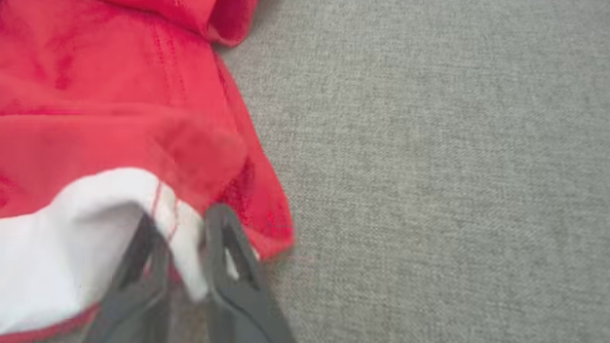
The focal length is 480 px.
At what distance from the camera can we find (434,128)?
0.164 meters

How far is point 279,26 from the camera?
205 millimetres

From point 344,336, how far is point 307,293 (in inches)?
0.56

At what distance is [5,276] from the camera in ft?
0.380

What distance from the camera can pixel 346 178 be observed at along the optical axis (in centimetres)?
15.0

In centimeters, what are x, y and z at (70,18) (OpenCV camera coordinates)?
(-8.9, -6.0, 17.4)

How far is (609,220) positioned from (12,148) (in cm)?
16.7

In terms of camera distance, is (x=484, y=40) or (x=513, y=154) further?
(x=484, y=40)

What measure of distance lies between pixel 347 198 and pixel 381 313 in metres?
0.036

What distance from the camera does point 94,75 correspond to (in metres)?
0.165

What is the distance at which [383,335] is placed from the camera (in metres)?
0.118

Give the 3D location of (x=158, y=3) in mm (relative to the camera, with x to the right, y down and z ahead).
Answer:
(-54, -63, 175)

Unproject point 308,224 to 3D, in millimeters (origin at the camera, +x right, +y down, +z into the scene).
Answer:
(1, 15, 139)

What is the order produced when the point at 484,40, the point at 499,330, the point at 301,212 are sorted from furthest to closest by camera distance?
1. the point at 484,40
2. the point at 301,212
3. the point at 499,330

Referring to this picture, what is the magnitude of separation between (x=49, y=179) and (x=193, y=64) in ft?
0.228

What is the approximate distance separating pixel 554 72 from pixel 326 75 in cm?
7.6

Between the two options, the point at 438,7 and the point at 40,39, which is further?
the point at 438,7

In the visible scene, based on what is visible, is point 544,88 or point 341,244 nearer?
point 341,244

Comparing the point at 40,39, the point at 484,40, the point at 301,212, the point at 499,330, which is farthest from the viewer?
the point at 484,40

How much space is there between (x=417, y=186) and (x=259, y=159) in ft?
0.153

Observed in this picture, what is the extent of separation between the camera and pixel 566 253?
0.444ft

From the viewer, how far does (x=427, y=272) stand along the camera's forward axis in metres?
0.130

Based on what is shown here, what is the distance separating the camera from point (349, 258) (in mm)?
132
